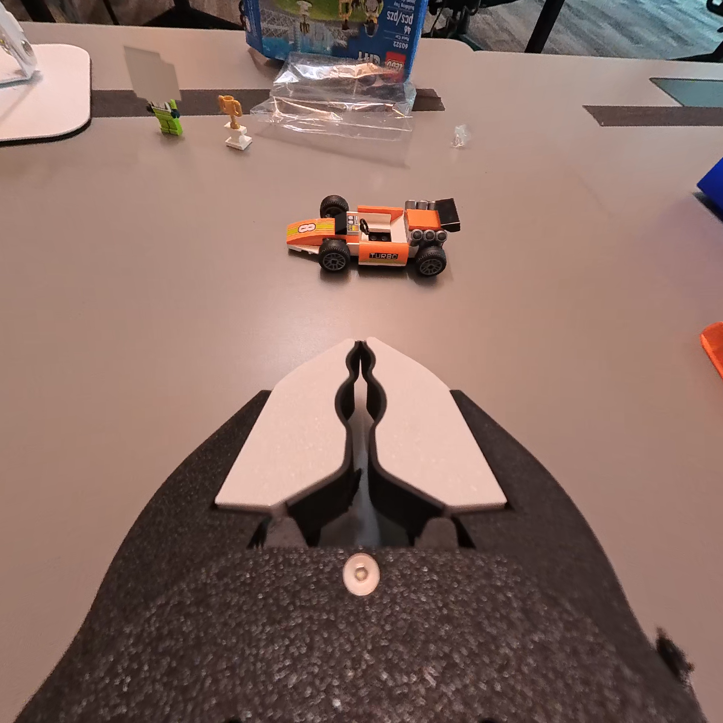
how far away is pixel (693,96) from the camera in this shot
43.4 cm
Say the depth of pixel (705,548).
14.7 cm
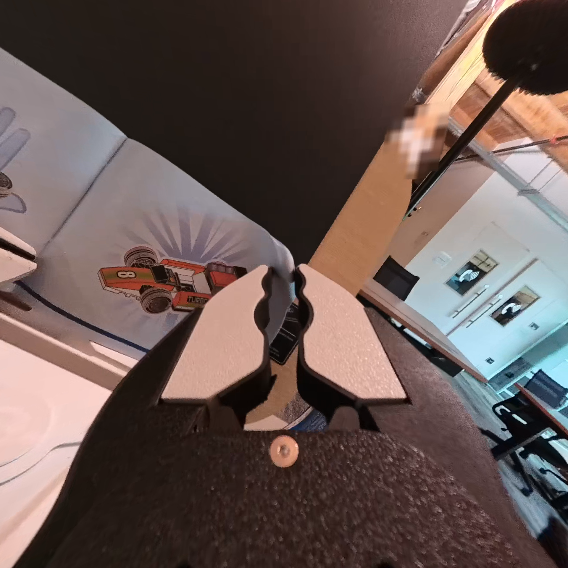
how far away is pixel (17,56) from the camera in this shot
12.0 cm
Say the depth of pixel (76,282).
12.2 cm
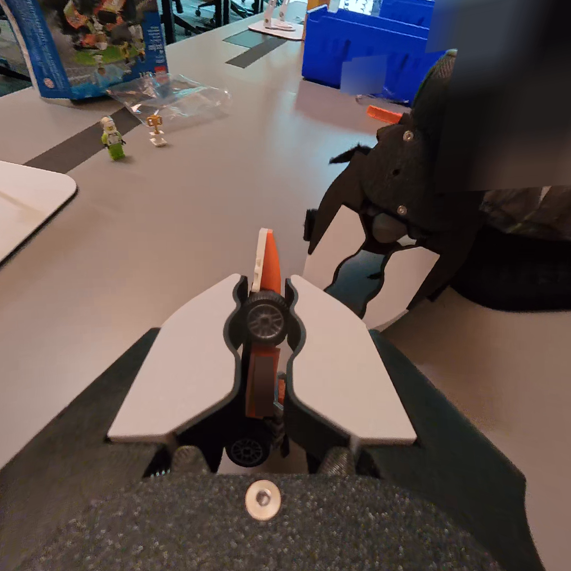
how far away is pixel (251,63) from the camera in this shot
68.8 cm
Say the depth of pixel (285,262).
28.1 cm
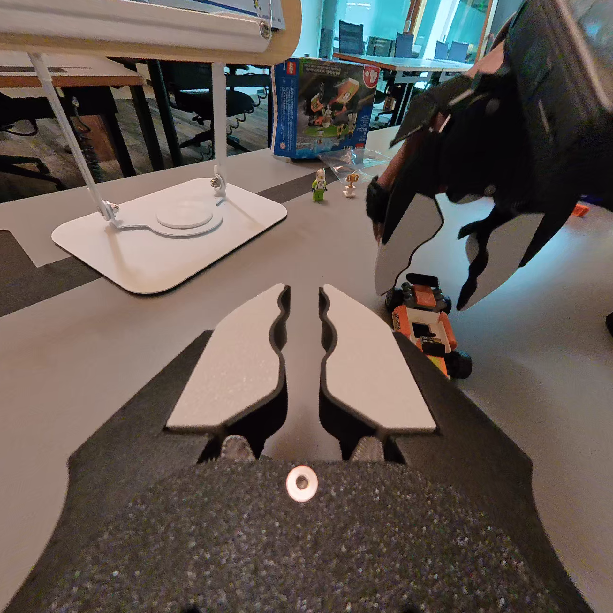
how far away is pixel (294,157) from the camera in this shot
48.8 cm
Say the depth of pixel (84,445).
13.7 cm
